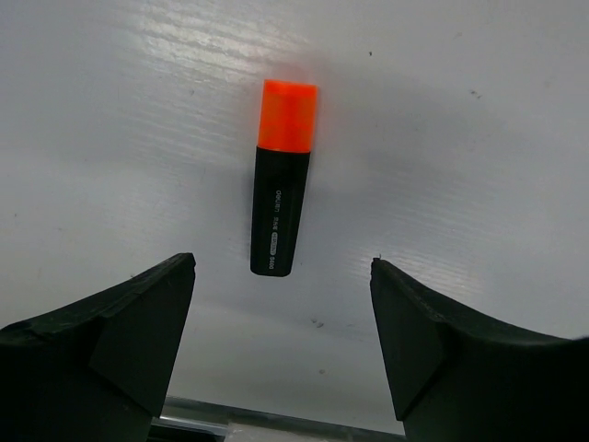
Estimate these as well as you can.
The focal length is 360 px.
To fit around the orange-capped highlighter, the fingers should spread 0.027m.
The longest measurement of the orange-capped highlighter is around 0.104m.
The depth of the orange-capped highlighter is 0.188m.
Going straight from the orange-capped highlighter @ column 282, row 197 to the table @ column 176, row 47 covers 0.089m.
